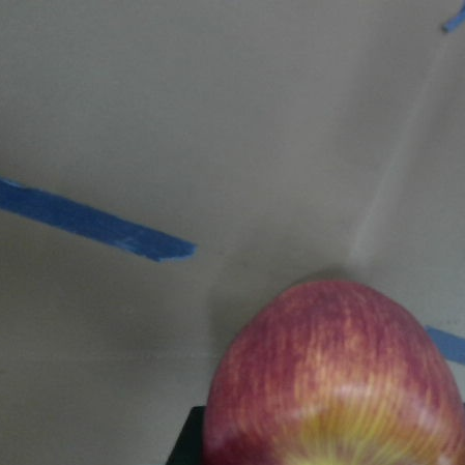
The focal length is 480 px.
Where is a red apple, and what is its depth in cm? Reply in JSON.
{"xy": [336, 401], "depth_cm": 10.9}
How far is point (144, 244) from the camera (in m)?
0.16
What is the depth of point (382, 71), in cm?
15.7
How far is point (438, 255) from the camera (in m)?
0.17
